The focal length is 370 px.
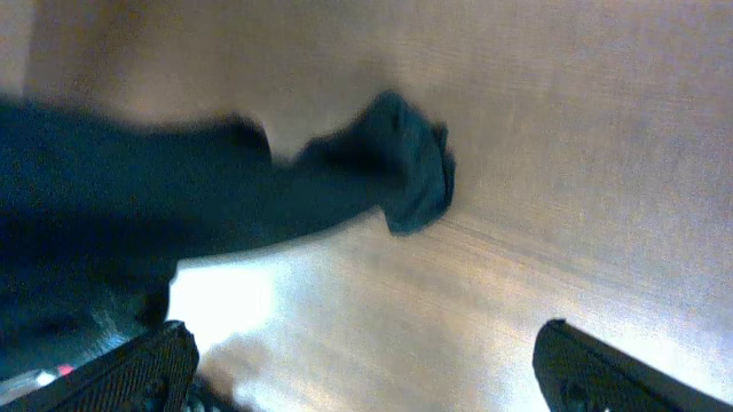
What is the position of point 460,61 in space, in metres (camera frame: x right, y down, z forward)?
(0.108, -0.158, 0.407)

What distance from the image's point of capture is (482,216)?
1.297 ft

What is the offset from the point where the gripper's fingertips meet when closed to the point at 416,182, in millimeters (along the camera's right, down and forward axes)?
(57, -59, 307)

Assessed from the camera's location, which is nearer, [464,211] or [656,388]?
[656,388]

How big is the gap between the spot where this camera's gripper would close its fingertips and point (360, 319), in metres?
0.37

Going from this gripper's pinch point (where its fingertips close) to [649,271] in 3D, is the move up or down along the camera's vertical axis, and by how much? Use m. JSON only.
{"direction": "down", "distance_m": 0.027}

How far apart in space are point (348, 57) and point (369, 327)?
0.33 m

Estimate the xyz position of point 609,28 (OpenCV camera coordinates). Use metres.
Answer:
(0.236, -0.169, 0.352)

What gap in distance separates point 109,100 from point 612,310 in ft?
2.60

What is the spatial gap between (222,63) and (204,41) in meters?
0.05

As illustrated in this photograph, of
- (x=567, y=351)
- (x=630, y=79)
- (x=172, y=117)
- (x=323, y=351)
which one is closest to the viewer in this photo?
(x=567, y=351)

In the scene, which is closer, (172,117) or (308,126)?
(308,126)

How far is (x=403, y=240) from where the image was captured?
1.406 feet

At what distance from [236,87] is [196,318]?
0.35m

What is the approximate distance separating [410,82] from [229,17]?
0.30 metres

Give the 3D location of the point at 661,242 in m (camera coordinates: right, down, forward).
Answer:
(0.271, 0.034, 0.334)

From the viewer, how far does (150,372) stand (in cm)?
7.8

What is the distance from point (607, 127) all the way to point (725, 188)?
10.5cm

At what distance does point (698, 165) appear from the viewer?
0.33m

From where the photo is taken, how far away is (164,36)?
59.3 cm

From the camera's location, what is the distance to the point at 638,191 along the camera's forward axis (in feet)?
1.12

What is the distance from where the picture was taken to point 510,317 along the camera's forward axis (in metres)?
0.38

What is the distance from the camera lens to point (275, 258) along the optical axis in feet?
1.63

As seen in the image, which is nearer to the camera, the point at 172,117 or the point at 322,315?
the point at 322,315

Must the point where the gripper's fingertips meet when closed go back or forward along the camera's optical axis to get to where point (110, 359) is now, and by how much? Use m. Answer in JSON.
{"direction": "back", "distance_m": 0.024}

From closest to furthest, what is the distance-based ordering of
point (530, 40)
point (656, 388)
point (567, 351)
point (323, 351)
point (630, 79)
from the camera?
point (656, 388)
point (567, 351)
point (630, 79)
point (530, 40)
point (323, 351)

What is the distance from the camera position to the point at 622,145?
34.7cm
